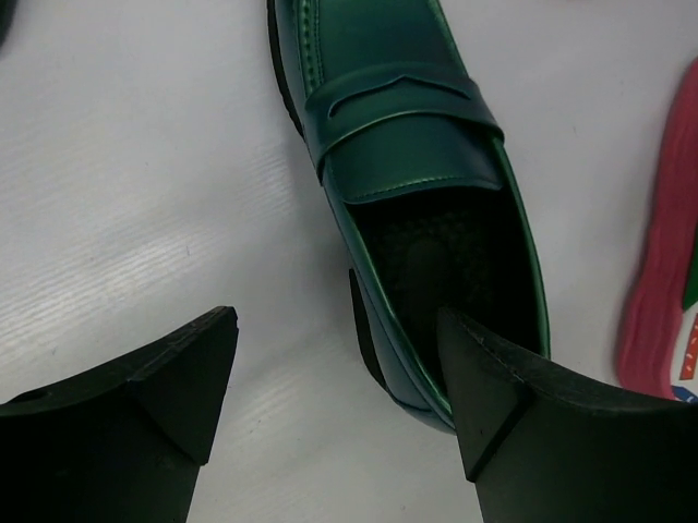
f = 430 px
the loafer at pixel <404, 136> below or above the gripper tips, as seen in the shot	above
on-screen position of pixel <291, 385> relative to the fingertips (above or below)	below
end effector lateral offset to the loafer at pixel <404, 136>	1.0 in right
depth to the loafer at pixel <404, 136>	6.6 in
